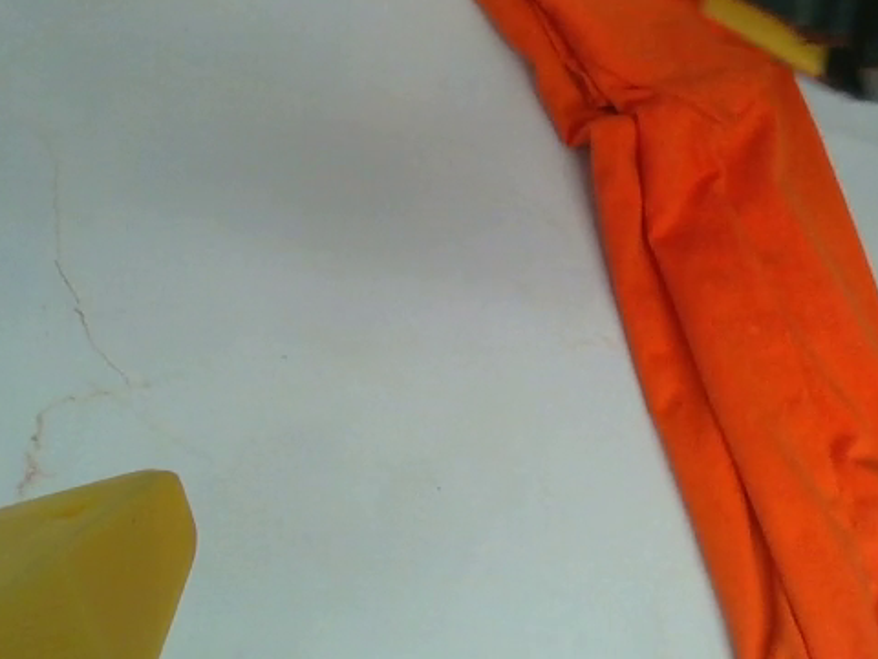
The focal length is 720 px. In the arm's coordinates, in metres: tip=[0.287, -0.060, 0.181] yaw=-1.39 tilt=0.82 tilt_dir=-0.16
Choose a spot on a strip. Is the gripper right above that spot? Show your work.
Strip: pixel (719, 238)
Spot straight below the gripper: (386, 485)
Gap right in the image ≈ 0.128 m
Gap up in the image ≈ 0.095 m
Image right, in the arm's axes = (cos(yaw), sin(yaw)) = (cos(-1.39), sin(-1.39)) = (0.180, -0.984)
Image up, in the arm's axes = (-sin(yaw), cos(yaw)) = (0.984, 0.180)
Move = gap right · image right + gap up · image up = 0.128 · (0.180, -0.984) + 0.095 · (0.984, 0.180) = (0.117, -0.109) m
Target = tip + move = (0.287, -0.060) + (0.117, -0.109) = (0.404, -0.169) m
Distance to move = √(0.117² + (-0.109)²) = 0.160 m
Lined up (within 0.02 m)? 0.160 ≥ 0.02, so no
